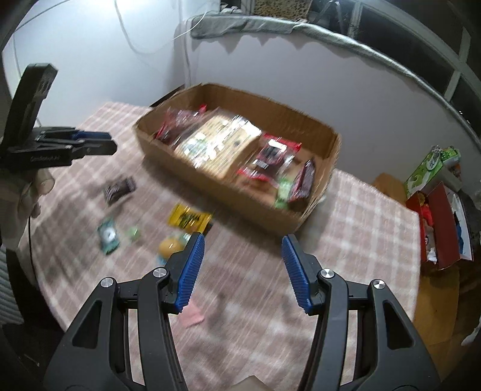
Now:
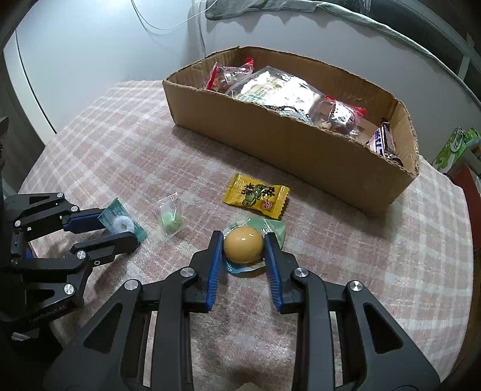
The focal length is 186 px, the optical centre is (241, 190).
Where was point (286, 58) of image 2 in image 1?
[239, 96]
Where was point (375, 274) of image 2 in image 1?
[275, 286]
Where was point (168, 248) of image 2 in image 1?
[131, 251]
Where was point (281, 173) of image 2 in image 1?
[211, 203]
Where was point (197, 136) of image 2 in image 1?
[158, 169]
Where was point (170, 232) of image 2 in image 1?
[132, 241]
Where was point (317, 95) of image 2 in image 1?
[253, 136]
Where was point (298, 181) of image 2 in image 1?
[221, 211]
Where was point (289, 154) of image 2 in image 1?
[211, 192]
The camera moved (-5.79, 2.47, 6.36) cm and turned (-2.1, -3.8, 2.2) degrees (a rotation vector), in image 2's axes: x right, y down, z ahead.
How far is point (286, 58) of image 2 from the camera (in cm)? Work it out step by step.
In image 1: (239, 96)
Lens distortion: too large to triangulate
Depth ≈ 22.0 cm
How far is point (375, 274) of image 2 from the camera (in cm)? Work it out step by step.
In image 1: (275, 286)
Lens distortion: too large to triangulate
Depth ≈ 11.0 cm
